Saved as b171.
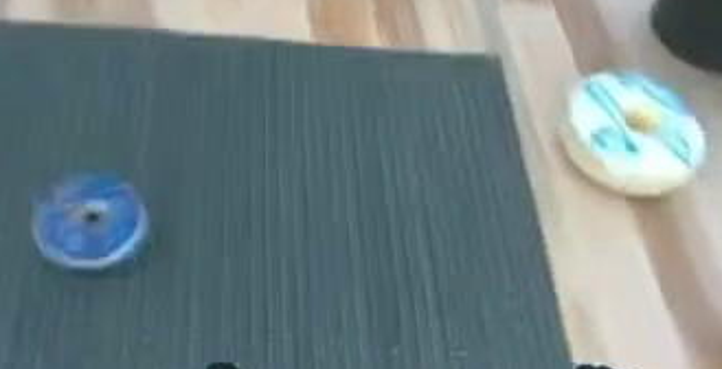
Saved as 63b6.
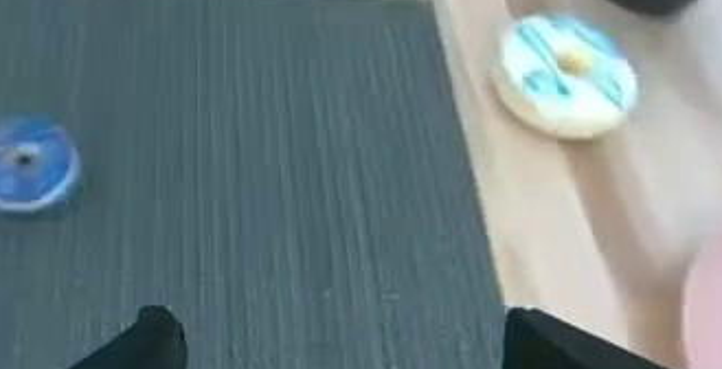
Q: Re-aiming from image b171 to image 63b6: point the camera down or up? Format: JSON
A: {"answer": "down"}
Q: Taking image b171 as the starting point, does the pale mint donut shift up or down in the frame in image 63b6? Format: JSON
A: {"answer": "up"}
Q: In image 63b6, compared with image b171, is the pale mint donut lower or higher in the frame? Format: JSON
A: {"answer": "higher"}
